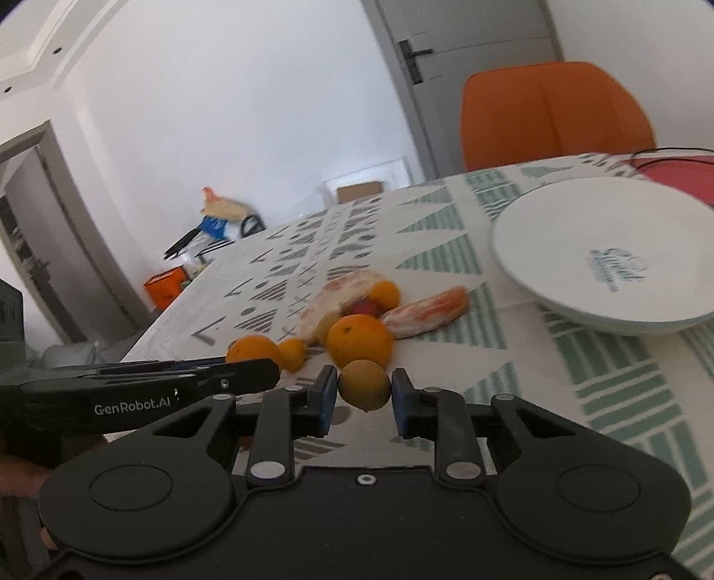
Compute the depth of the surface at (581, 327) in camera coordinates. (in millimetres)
179 millimetres or so.

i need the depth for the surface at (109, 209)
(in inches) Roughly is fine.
Depth: 79 inches.

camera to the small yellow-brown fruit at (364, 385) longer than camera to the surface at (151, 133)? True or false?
false

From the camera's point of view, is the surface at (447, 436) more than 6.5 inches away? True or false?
false

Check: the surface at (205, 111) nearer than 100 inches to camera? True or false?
true

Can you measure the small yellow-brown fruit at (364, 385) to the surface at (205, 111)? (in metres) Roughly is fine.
2.05 metres or so.

